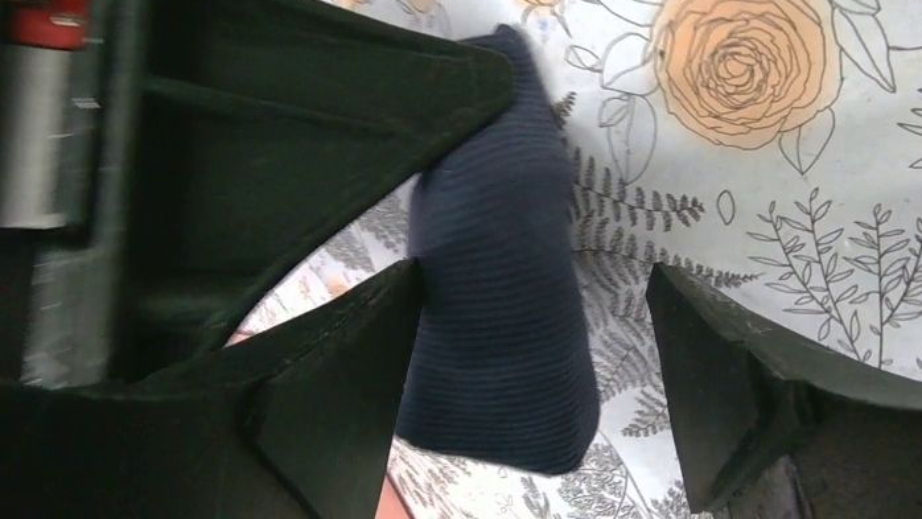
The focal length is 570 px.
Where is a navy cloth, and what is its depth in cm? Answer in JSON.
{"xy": [502, 407], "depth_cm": 14.1}
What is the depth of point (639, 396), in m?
0.192
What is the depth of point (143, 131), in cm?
9.9
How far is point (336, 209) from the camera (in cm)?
12.1
